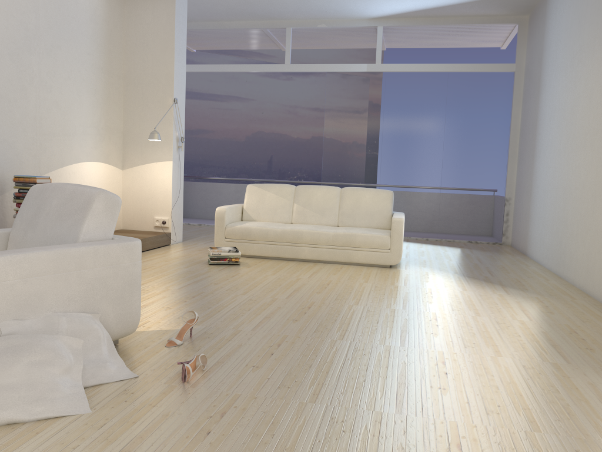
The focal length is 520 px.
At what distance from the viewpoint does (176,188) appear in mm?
6870

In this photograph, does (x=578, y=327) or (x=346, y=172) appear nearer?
(x=578, y=327)

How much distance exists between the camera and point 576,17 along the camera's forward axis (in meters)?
5.59

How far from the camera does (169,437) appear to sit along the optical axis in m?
1.86

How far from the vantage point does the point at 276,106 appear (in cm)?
1424

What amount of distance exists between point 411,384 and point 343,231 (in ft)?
11.3

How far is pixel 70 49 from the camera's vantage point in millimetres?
5712

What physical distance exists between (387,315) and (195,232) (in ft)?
17.4

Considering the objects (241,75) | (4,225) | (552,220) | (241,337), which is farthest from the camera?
(241,75)

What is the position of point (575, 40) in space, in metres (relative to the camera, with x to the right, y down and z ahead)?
(2.93, -1.98, 5.58)

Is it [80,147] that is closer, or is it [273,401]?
[273,401]

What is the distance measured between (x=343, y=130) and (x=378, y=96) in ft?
2.63

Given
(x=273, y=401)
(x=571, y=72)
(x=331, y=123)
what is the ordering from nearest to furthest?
1. (x=273, y=401)
2. (x=571, y=72)
3. (x=331, y=123)

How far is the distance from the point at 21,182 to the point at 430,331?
3773mm

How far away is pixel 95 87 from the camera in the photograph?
6.19 metres

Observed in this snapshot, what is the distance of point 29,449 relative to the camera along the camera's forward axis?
1.75 meters

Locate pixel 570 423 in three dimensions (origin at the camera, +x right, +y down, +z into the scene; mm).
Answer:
(1090, 798, 2108)

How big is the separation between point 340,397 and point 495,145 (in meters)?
7.06

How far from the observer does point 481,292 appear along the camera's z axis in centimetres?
460

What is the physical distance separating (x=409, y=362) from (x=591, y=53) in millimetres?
3985

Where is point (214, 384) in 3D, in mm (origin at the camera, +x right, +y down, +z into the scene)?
(-391, 713, 2354)

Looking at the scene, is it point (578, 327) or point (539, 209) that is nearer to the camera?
point (578, 327)

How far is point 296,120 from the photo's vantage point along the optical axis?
573 inches
